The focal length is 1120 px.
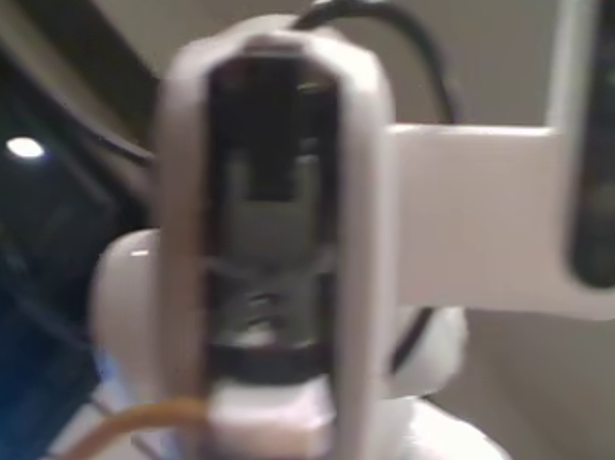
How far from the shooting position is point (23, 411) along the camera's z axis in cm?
303.5

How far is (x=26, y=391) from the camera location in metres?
3.037

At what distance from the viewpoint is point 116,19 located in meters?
2.719

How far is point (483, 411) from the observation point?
11.772 feet

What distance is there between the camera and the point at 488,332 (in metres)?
3.377

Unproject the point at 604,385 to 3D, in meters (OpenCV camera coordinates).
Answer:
(0.822, 0.434, 3.184)

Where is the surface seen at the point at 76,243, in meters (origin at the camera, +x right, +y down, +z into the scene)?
(-0.680, 0.039, 3.269)

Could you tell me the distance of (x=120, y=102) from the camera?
2.889 m

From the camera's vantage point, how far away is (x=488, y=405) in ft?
11.816

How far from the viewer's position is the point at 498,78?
8.080 feet

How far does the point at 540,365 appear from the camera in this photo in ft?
10.919

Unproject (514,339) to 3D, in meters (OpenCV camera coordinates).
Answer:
(0.597, 0.318, 3.300)
